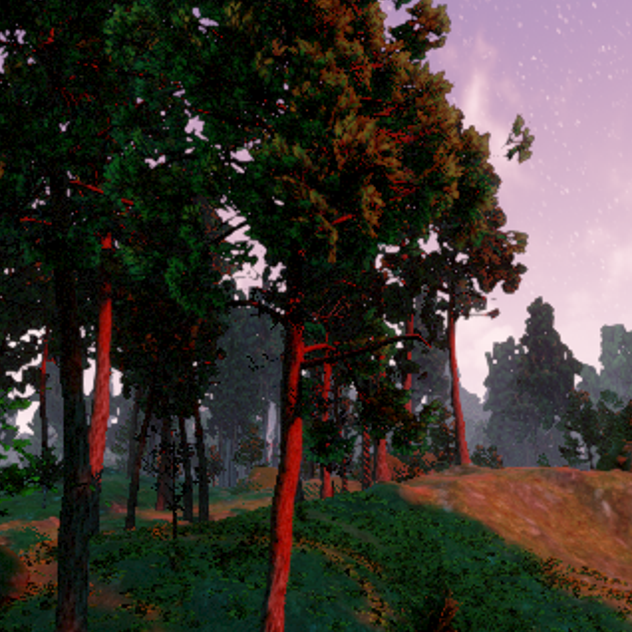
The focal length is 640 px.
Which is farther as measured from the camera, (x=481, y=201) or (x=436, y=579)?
(x=436, y=579)

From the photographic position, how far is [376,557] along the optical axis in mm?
30593

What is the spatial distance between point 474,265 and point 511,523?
23192mm

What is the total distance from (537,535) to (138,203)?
1351 inches

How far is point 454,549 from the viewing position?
34613 mm

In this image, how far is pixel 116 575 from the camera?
83.3ft

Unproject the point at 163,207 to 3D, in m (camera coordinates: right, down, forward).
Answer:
(-2.96, -2.06, 12.23)

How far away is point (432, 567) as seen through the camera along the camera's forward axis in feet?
106

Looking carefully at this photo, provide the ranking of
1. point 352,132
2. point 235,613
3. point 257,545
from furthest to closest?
point 257,545 → point 235,613 → point 352,132

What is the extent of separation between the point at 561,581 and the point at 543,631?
224 inches

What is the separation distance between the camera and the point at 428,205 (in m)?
11.1

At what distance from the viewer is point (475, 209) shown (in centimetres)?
1380

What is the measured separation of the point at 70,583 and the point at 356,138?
1674 centimetres

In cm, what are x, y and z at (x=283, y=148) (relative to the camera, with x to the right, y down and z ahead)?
(-54, -261, 1008)

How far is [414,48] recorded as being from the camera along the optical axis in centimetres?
1435

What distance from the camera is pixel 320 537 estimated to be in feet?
97.8

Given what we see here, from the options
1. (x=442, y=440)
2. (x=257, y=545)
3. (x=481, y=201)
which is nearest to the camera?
(x=481, y=201)

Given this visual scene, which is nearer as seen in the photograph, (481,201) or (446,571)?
(481,201)

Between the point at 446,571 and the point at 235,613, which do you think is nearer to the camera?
the point at 235,613

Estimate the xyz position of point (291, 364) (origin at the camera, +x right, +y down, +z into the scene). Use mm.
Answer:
(-588, 1108, 14024)

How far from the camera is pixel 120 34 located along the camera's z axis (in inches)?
459

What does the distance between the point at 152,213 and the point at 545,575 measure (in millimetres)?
29744

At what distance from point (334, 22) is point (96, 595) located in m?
22.4
